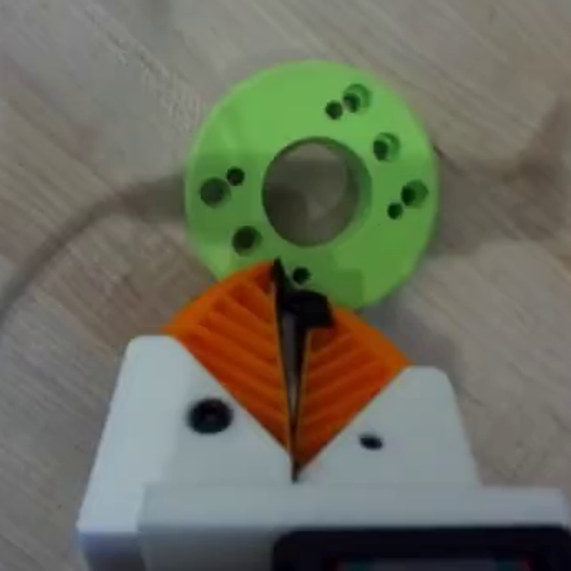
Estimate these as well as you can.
[request] For my lab report, what is the width of the lime-green disc? Round it.
[reply] about 9 cm
[request] What's the depth of the lime-green disc in this frame? Round it.
[reply] about 21 cm
